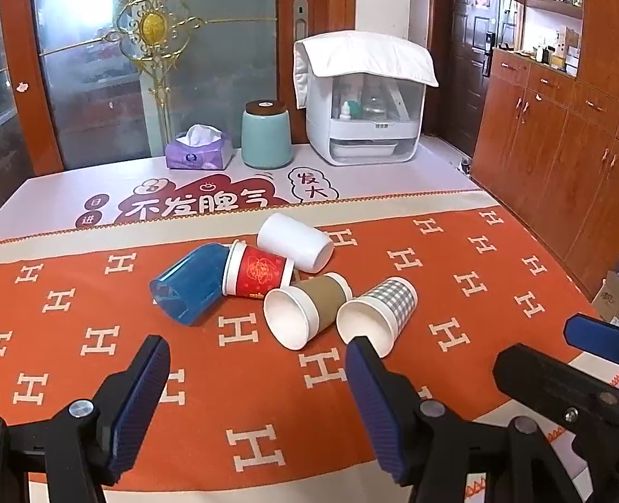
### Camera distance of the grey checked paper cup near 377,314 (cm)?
About 34.6 cm.

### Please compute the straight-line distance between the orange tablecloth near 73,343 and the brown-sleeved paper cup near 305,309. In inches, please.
Somewhere around 11.4 in.

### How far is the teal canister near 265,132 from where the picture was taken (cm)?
Roughly 68.1 cm.

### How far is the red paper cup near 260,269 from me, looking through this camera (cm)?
It's 39.8 cm away.

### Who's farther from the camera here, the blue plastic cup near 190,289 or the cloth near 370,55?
It would be the cloth.

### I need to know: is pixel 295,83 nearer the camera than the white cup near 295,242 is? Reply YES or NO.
NO.

